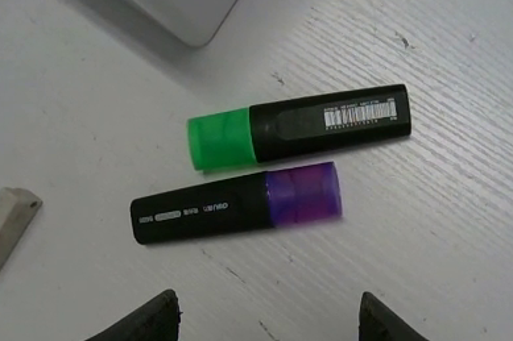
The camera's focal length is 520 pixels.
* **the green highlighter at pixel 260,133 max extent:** 0.10 metres
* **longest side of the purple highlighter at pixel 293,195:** 0.10 metres
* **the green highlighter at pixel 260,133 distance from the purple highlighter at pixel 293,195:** 0.03 metres
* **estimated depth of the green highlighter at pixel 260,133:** 0.24 metres
